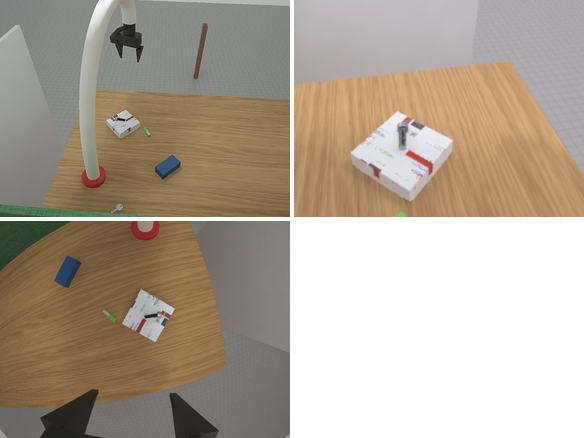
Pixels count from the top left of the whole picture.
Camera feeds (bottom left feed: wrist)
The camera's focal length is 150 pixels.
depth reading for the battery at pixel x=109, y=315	16.8 inches
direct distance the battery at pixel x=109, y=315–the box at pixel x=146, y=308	4.5 inches
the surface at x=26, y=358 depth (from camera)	18.3 inches
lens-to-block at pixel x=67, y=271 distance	15.1 inches
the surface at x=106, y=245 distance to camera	15.8 inches
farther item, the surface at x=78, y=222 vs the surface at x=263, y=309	the surface at x=263, y=309
